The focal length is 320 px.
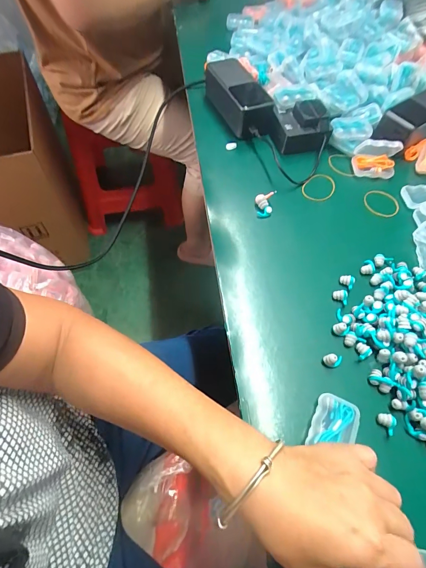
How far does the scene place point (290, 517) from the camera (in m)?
0.19

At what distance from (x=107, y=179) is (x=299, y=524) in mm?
1542

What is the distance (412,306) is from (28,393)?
37.7 cm

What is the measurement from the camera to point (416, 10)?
53.7 centimetres

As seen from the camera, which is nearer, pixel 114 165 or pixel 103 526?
pixel 103 526

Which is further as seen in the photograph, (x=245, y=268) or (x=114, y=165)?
(x=114, y=165)

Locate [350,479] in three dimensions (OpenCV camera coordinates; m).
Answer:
(0.091, 0.129, 0.211)

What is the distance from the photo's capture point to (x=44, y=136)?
1.14 metres

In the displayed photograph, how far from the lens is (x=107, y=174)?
1.48 metres

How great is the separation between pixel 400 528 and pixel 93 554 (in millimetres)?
276

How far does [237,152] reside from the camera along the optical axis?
1.500 ft

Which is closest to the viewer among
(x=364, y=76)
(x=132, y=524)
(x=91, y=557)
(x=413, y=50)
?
(x=91, y=557)

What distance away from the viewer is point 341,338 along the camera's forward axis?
0.33m

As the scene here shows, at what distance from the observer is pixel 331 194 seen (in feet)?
1.38

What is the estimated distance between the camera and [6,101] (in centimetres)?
103.5

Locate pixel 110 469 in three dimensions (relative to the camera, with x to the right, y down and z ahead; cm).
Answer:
(-11.6, 20.9, 36.2)

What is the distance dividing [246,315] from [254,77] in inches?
14.03

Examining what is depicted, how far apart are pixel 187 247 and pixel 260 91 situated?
2.383 feet

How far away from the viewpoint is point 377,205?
417mm

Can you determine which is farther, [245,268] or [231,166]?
[231,166]

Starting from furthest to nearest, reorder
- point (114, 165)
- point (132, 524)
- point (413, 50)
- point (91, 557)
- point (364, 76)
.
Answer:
point (114, 165)
point (413, 50)
point (364, 76)
point (132, 524)
point (91, 557)

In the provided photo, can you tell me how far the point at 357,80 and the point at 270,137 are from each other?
15.7 centimetres

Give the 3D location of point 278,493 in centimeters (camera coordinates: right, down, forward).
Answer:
(4.1, 13.1, 20.0)
